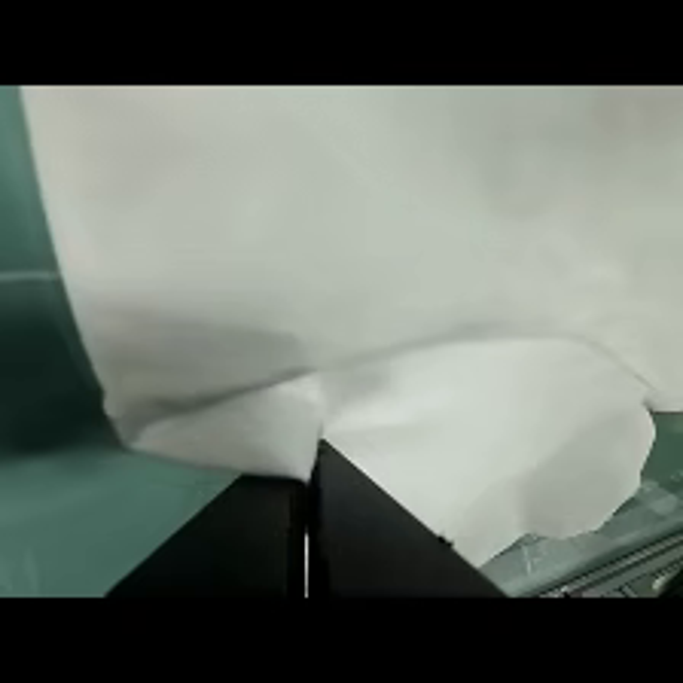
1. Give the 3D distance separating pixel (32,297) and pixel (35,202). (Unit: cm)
approximately 1.6 cm
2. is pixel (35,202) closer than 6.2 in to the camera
yep
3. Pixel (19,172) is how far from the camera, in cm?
approximately 10.3 cm
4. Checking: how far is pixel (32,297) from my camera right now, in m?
approximately 0.115 m
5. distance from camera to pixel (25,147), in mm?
approximately 102 mm
